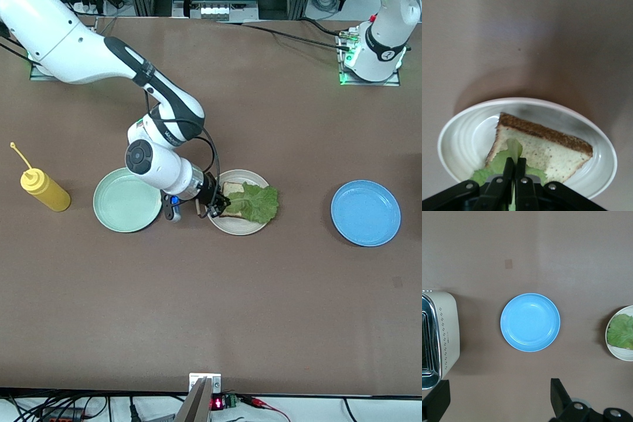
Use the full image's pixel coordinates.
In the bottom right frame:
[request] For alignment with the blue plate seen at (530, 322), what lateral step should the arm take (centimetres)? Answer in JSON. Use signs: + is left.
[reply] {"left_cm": -7.1}
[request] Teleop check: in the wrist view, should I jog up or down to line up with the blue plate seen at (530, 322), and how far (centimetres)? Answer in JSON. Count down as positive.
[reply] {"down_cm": -1.2}
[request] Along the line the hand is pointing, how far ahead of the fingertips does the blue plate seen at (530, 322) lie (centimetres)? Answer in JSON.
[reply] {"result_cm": 42.0}
